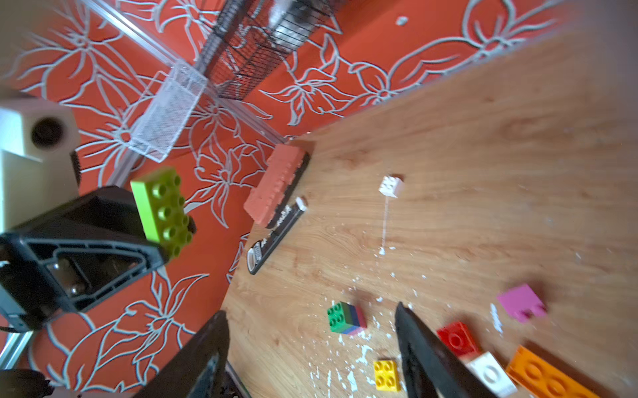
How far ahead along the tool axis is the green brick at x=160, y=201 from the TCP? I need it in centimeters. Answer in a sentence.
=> The fingertips would come level with the green brick at x=160, y=201 after a forward move of 7.9 cm.
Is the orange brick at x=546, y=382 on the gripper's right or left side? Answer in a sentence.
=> With respect to the fingers, the orange brick at x=546, y=382 is located on the right.
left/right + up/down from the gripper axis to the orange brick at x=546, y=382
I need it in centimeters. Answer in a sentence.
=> The sideways and vertical offset from the gripper's axis to the orange brick at x=546, y=382 is 22.1 cm to the right and 15.7 cm down.
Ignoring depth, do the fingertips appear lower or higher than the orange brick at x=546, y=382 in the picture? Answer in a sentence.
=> The fingertips are higher in the picture.
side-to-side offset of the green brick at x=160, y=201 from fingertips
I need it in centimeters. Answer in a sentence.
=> The horizontal offset in the image from the tool tip to the green brick at x=160, y=201 is 11.1 cm to the left.
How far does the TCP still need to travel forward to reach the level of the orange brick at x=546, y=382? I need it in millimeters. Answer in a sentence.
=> To be level with the orange brick at x=546, y=382, the gripper must still advance 54 mm.
